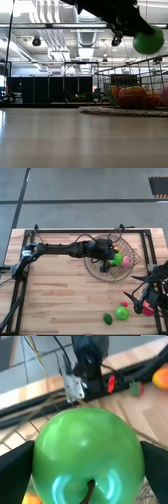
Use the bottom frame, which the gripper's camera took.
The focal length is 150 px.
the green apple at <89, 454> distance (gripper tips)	31 mm
